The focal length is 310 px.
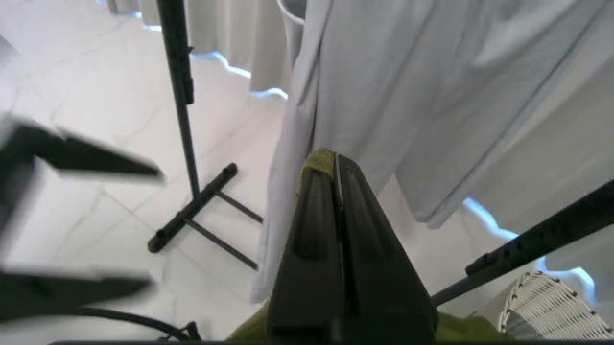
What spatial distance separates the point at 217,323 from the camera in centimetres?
85.6

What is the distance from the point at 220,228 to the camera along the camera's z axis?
3.375ft

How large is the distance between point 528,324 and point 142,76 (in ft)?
5.361

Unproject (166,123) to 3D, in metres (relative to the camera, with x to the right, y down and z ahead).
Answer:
(-0.561, -0.200, 1.259)

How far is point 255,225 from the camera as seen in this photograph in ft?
3.467

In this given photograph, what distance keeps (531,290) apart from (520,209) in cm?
58.4

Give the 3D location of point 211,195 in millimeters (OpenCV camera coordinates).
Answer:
(-323, 84, 1084)

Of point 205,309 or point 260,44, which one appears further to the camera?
point 260,44

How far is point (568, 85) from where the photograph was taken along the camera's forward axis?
819mm

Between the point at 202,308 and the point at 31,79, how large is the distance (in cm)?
119.6

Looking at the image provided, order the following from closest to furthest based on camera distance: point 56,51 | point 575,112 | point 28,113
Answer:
point 575,112 < point 28,113 < point 56,51

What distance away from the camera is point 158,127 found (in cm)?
123.4

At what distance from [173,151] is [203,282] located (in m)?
0.524

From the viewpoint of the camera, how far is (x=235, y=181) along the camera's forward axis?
1151 millimetres

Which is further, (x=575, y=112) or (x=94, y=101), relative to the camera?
(x=94, y=101)

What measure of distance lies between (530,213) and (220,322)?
1132 millimetres

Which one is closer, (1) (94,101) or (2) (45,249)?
(2) (45,249)

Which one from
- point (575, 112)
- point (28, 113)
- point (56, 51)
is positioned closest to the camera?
point (575, 112)

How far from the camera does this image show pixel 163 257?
93.5cm

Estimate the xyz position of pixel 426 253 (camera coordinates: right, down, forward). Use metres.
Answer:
(0.449, 0.299, 1.129)

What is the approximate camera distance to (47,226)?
922 millimetres

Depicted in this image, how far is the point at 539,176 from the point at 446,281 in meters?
0.471

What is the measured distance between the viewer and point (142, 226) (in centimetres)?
98.1
